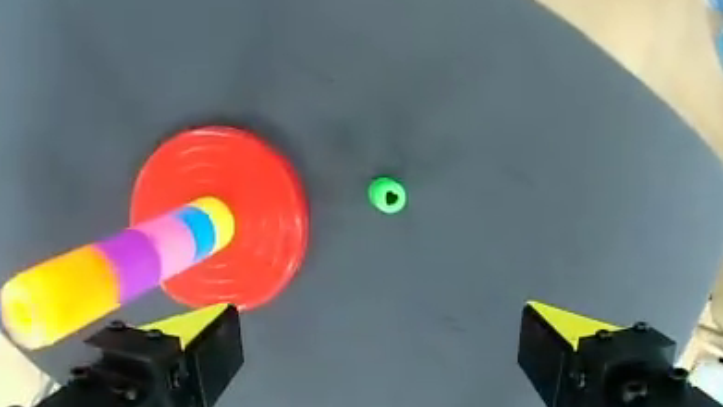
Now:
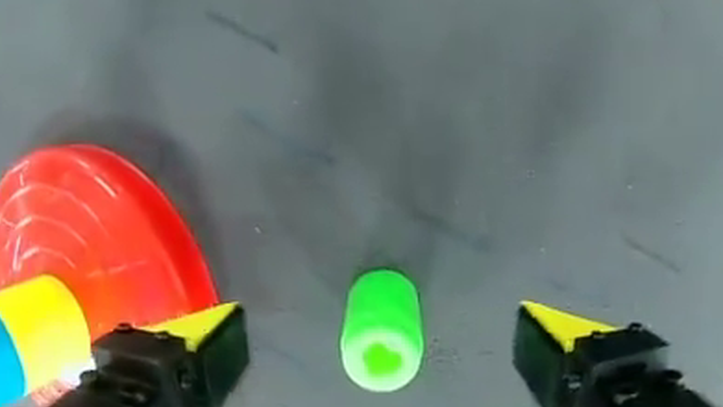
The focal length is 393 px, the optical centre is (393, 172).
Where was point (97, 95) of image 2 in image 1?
[228, 100]
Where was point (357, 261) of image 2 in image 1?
[375, 176]
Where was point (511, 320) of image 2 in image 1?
[445, 203]
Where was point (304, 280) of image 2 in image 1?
[351, 186]
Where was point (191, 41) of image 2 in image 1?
[288, 75]
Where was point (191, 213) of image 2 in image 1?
[294, 159]
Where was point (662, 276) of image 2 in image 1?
[524, 186]
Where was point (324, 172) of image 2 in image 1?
[359, 137]
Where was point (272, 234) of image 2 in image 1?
[336, 165]
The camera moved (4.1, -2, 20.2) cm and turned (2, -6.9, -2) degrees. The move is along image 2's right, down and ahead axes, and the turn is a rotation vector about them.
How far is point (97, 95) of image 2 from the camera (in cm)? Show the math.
In image 1: (228, 100)
Lens distortion: too large to triangulate
Estimated depth ≈ 15.2 cm
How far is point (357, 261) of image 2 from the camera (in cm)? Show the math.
In image 1: (375, 176)
Lens distortion: small
Corrected for the turn = (375, 176) rotated by (-2, 6.9, 2) degrees = (422, 190)
Disparity in y = 190 - 261 = -71 px
Pixels from centre = 190 - 172 = 18 px
Depth = (focal length × move down - pixels from centre × move ahead) / disparity = (393 × (-2) - 18 × 20.2) / (-71) = (-786 - 363.6) / (-71) = -1149.6 / (-71) = 16.2 cm
